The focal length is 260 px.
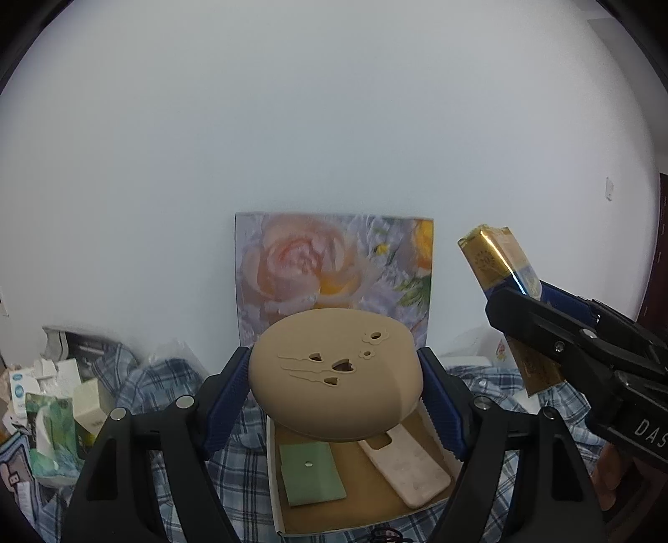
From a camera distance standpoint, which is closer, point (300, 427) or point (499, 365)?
point (300, 427)

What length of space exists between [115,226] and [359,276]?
0.42 metres

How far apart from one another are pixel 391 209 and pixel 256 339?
0.956 ft

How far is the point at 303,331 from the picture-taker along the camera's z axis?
0.374 feet

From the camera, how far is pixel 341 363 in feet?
0.32

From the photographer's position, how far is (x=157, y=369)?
0.31 m

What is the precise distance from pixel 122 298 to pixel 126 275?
0.149 ft

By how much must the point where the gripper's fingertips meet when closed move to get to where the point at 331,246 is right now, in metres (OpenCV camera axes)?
(-0.002, -0.084, 0.234)

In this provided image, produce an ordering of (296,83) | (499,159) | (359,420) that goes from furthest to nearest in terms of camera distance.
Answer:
(499,159) > (296,83) > (359,420)

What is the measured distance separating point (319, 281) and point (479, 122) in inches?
17.11

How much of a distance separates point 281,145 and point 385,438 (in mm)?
454

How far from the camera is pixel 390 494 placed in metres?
0.23

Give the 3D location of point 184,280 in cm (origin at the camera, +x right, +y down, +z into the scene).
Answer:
(-23.9, -0.1, 36.4)

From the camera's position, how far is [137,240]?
0.33 meters

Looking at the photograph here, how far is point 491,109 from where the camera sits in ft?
1.19

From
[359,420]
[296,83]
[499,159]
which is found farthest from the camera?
[499,159]

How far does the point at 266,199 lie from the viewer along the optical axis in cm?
35.4

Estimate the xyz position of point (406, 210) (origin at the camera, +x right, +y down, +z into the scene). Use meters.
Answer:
(0.120, -0.116, 0.398)

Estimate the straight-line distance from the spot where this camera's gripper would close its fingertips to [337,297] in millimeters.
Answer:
245

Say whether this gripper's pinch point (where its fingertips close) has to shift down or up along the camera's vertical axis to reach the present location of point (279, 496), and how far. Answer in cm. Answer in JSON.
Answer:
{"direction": "down", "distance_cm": 21.6}

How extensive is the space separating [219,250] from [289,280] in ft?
0.39

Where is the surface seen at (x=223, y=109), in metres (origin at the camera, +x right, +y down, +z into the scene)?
(-0.168, -0.262, 0.300)

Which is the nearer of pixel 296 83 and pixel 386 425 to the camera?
pixel 386 425

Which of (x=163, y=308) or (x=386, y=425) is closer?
(x=386, y=425)

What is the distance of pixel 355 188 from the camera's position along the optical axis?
37.3 centimetres

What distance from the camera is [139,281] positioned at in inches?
13.64

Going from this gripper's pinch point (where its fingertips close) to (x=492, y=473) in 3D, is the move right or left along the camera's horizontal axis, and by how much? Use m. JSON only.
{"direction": "right", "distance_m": 0.039}
